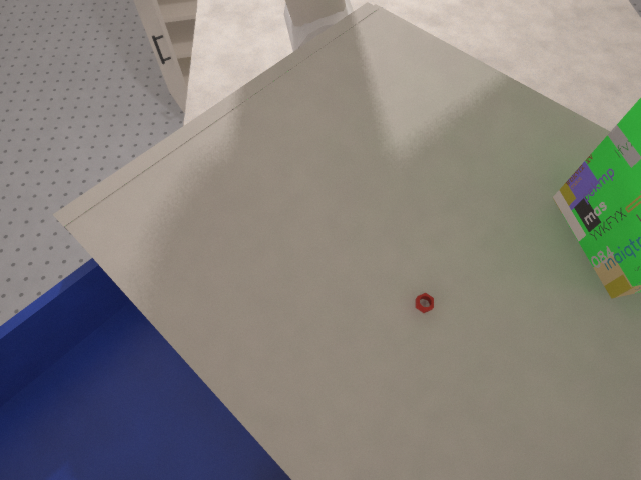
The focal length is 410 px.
Question: Camera-to-point at [114, 17] range? Tell me briefly.
Answer: About 2154 millimeters.

Question: What distance separates the point at [244, 191] from the camera? Answer in a sentence.
Answer: The point at [244, 191] sits about 280 millimeters away.

Question: how much farther is the point at [432, 121] compared to the point at [330, 366]
Answer in a sentence.
Answer: The point at [432, 121] sits 87 millimeters further back.

Question: i need the depth for the point at [138, 448]
Tell me briefly.
Answer: Somewhere near 290 millimeters.

Question: Could you estimate how far the point at [236, 469] is from the camera? Tell me briefly.
Answer: 284 millimeters.

